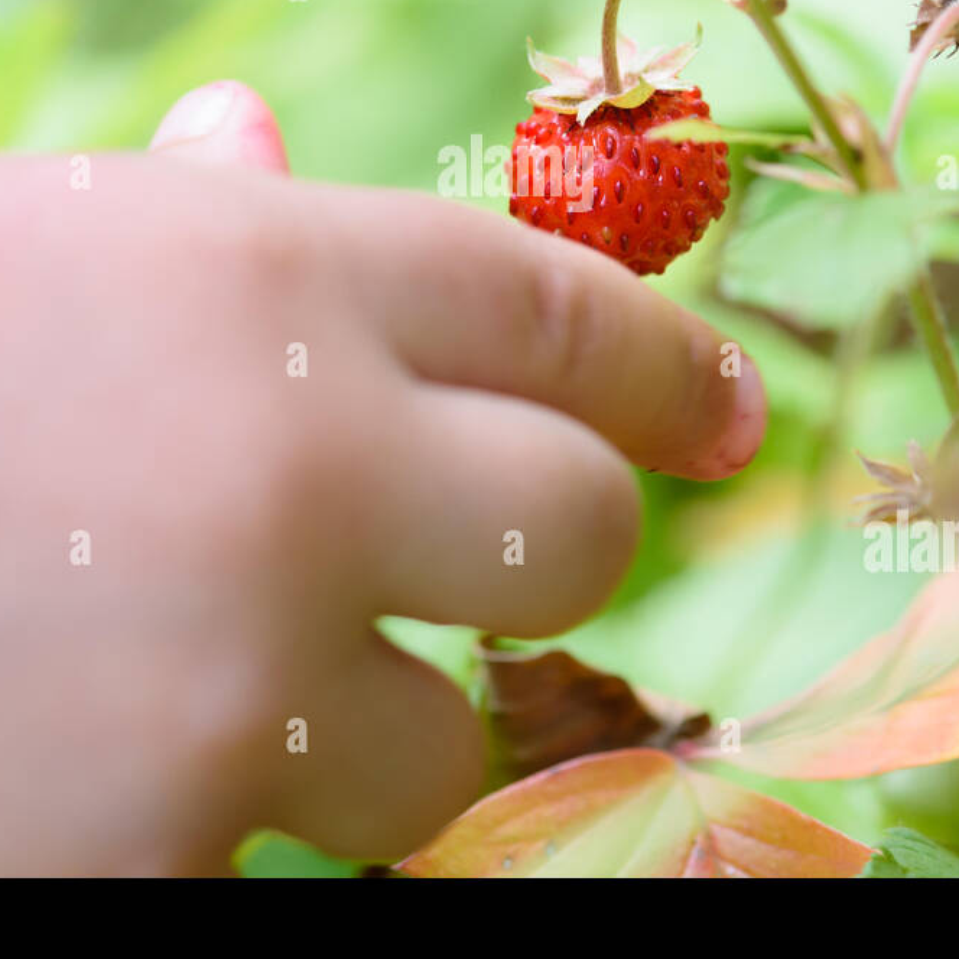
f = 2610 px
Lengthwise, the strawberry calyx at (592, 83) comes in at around one centimetre.
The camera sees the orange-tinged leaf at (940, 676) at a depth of seventeen centimetres.
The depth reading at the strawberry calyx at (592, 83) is seventeen centimetres.
